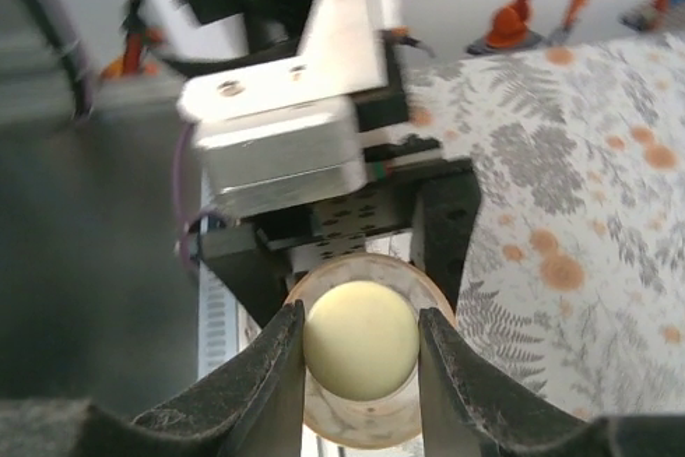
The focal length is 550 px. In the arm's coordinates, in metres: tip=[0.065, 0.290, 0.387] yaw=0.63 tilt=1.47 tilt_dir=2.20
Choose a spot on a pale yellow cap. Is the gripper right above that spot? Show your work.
Pale yellow cap: at (359, 337)
Where the gripper would land: (365, 317)
Gap right in the image ≈ 0.000 m
Gap up in the image ≈ -0.011 m
Image right, in the arm's axes = (cos(yaw), sin(yaw)) = (cos(0.63), sin(0.63)) = (0.808, 0.589)
Image up, in the arm's axes = (-sin(yaw), cos(yaw)) = (-0.589, 0.808)
Move = gap right × image right + gap up × image up = 0.000 × (0.808, 0.589) + (-0.011) × (-0.589, 0.808) = (0.006, -0.009) m
Goal = tip + move = (0.065, 0.290) + (0.006, -0.009) = (0.071, 0.281) m
Distance to move = √(0.006² + (-0.009)²) = 0.011 m
Lined up (within 0.02 m)? 0.011 < 0.02, so yes
